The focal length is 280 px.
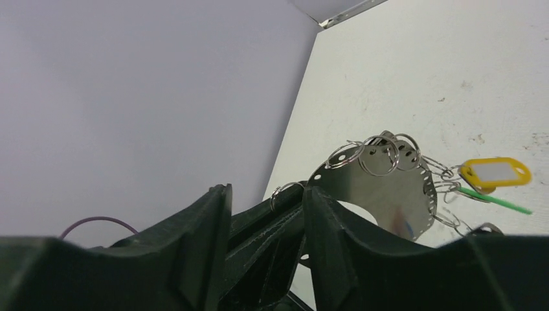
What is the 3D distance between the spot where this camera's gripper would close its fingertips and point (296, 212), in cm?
2.6

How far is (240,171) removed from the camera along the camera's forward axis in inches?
31.28

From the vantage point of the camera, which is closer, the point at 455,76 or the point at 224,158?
the point at 455,76

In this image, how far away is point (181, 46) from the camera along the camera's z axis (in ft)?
2.264

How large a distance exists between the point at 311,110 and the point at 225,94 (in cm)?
23.6

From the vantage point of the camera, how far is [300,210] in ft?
0.532

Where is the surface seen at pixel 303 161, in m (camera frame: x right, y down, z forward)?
(0.080, 0.017, 0.716)

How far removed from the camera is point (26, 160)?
547 millimetres

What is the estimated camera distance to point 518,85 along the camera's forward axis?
14.81 inches

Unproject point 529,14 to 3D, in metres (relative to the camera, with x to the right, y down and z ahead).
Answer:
(0.366, -0.200, 0.396)

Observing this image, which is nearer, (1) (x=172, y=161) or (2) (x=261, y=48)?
(1) (x=172, y=161)

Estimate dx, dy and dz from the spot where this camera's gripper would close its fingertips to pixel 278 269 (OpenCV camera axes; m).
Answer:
(0.007, 0.050, 0.017)

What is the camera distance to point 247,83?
0.789 m

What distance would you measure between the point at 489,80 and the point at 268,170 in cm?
56.6

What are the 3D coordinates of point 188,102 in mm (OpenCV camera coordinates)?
(-212, -132, 707)

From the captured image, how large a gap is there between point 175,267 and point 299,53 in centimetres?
88.4

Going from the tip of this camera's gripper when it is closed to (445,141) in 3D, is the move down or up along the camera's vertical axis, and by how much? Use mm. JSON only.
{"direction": "up", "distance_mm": 39}

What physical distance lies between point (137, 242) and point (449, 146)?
18.46 inches

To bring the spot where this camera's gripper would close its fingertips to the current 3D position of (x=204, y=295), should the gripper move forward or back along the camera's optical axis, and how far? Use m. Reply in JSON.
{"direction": "back", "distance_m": 0.055}

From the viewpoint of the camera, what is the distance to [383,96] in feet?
1.871

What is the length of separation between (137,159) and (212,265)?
623mm

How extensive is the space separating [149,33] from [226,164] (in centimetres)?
37.1

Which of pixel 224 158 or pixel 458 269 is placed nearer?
pixel 458 269

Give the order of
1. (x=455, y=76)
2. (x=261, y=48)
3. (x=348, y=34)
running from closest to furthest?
(x=455, y=76) < (x=348, y=34) < (x=261, y=48)

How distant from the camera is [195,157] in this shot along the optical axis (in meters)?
0.726

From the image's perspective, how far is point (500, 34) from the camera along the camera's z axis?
0.421 metres

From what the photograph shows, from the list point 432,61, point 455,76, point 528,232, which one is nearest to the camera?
point 528,232
